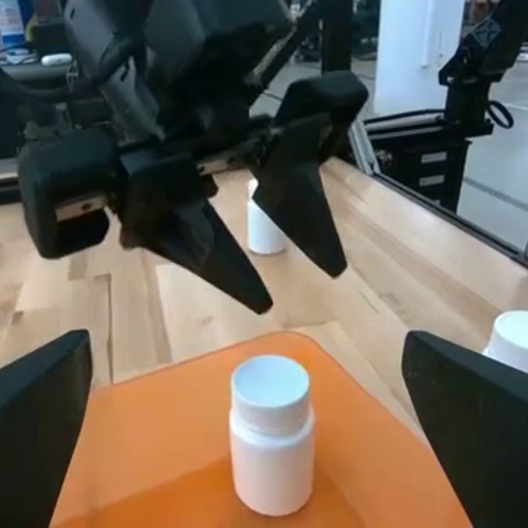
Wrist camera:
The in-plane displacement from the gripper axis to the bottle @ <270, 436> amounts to 2 cm right and 9 cm down.
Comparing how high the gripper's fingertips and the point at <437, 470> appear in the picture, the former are higher.
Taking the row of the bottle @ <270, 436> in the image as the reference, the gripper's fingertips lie above it.
